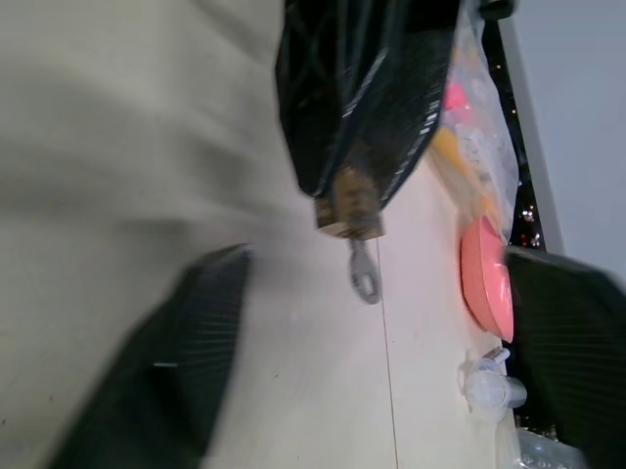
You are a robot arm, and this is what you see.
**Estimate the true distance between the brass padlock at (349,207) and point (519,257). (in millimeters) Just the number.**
42

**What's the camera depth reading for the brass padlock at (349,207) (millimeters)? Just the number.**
90

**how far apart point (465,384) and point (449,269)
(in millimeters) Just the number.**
119

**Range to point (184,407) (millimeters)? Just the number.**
63

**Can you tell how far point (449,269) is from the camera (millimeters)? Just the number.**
423

